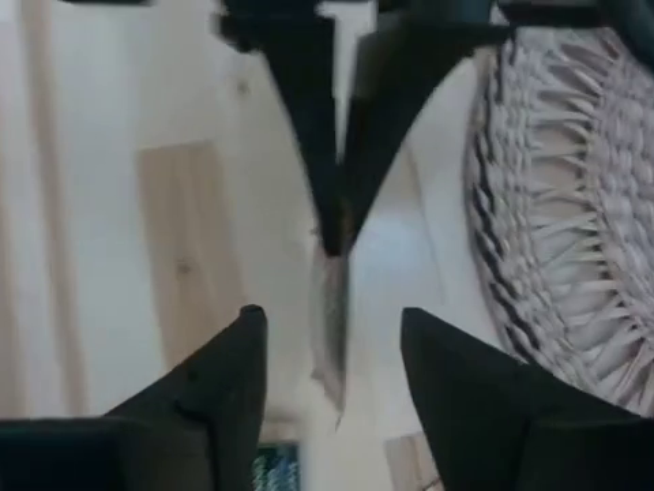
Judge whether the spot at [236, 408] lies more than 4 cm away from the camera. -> yes
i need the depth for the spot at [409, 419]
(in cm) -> 20.6 cm
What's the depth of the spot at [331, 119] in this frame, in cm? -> 12.6 cm
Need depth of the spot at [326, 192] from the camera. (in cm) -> 13.7 cm
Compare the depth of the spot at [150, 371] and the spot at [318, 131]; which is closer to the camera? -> the spot at [318, 131]
